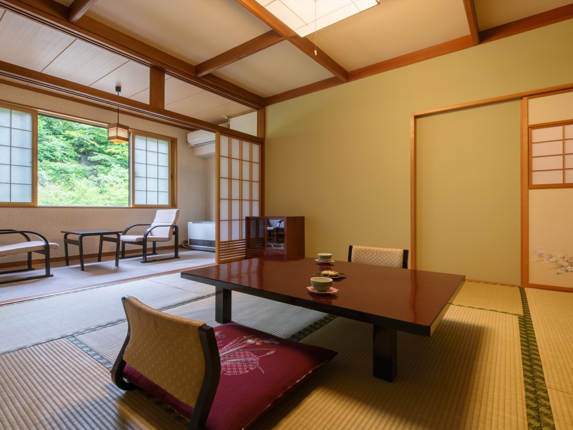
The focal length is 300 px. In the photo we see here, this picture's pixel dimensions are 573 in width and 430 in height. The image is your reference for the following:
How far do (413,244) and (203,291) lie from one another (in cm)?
250

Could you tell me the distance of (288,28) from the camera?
2880 mm

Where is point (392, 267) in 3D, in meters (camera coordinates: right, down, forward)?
(0.73, 0.37, 2.23)

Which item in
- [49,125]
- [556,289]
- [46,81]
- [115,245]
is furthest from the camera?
[49,125]

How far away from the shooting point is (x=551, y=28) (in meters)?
3.16

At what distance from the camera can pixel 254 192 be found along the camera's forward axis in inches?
203

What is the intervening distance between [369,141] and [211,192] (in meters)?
4.15

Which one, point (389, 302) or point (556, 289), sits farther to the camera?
point (556, 289)

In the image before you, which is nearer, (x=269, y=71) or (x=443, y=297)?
(x=443, y=297)

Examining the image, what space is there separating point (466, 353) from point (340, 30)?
3.14 m

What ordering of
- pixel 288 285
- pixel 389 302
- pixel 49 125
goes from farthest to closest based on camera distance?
1. pixel 49 125
2. pixel 288 285
3. pixel 389 302

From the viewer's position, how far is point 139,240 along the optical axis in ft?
15.1

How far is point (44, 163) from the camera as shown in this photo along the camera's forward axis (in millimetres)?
6946

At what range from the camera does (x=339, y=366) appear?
157 centimetres

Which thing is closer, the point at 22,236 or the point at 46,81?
the point at 46,81

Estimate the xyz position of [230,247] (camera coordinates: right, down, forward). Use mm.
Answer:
(-899, 513, 4685)

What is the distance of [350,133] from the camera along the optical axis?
427 centimetres

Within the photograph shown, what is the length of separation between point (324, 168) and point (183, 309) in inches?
114

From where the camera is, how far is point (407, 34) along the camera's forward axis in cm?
343

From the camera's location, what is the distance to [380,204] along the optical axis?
4032mm

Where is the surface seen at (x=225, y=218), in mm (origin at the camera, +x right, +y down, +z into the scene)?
(-982, 53, 4707)

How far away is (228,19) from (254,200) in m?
2.76

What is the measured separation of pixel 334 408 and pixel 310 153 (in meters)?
3.81
